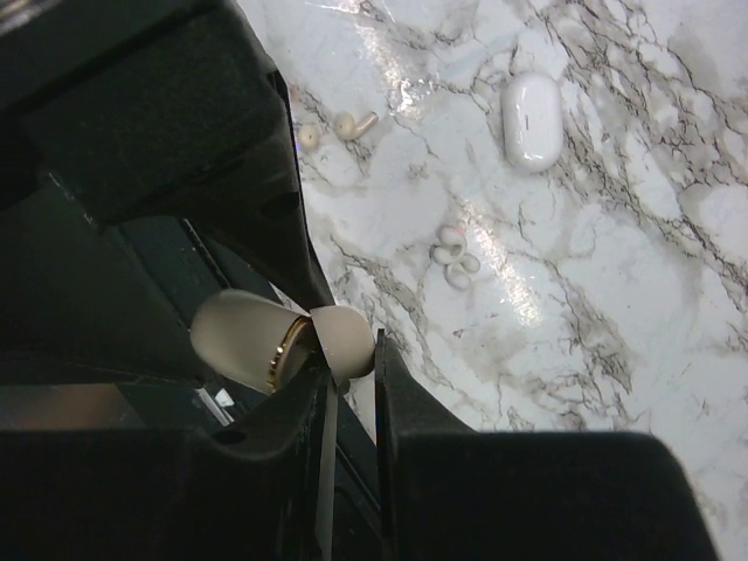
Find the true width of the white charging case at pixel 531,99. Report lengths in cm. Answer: Around 3.8 centimetres.
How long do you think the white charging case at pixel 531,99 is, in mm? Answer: Around 67 millimetres.
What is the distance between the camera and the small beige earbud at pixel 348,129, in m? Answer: Around 0.329 metres.
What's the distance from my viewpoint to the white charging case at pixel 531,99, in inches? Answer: Around 12.2 inches.
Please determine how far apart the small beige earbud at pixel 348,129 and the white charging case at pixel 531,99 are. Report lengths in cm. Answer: Around 12.7 centimetres.
